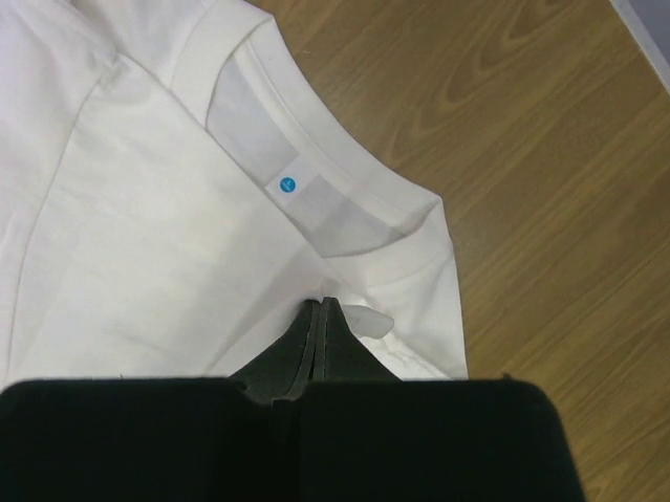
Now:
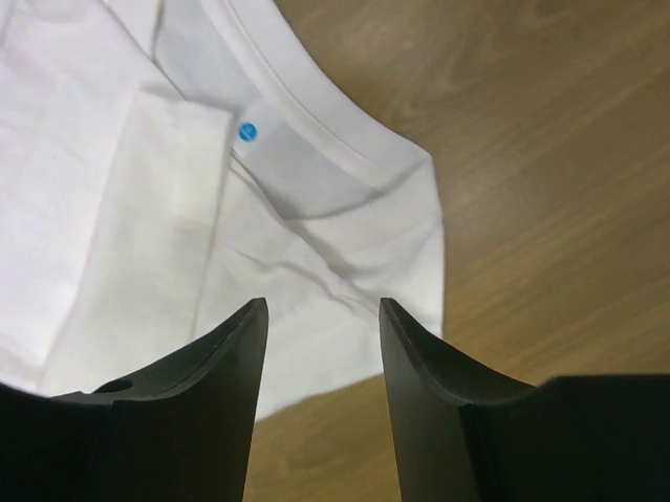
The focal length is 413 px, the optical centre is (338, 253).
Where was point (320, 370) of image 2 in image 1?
hidden
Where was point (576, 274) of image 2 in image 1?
[525, 295]
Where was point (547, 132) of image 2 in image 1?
[477, 185]
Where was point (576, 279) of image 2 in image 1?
[526, 300]
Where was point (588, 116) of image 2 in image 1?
[505, 169]
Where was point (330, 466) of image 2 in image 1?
out of view
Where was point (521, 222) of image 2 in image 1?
[472, 259]
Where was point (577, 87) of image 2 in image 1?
[492, 148]
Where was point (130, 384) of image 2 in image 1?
on the gripper
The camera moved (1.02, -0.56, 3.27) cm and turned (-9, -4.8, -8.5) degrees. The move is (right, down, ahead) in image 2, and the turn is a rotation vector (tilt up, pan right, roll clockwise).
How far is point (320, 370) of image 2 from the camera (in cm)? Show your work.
Match in image 1: hidden, so can't triangulate
Depth by eye ≈ 25.2 cm
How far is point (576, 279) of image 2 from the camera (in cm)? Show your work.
Match in image 1: (526, 300)
Lens distortion: small
Corrected for the turn = (526, 300) rotated by (9, 4.8, 8.5) degrees = (562, 266)
Disparity in x = 562 - 576 = -14 px
Pixels from centre = 562 - 338 = 224 px
Depth = (focal length × move right - pixels from centre × move ahead) / disparity = (413 × 1.02 - 224 × 3.27) / (-14) = (421.26 - 732.48) / (-14) = -311.22 / (-14) = 22.2 cm
